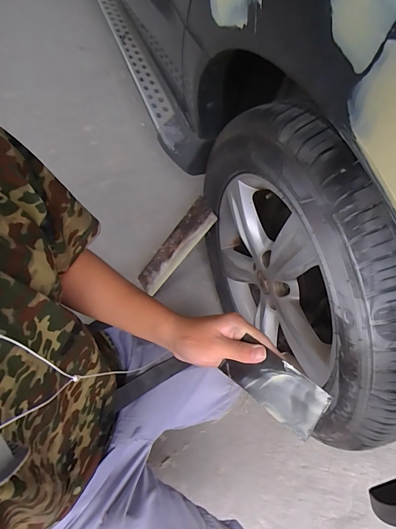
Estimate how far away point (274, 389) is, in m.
0.37
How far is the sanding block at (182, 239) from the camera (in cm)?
95.0
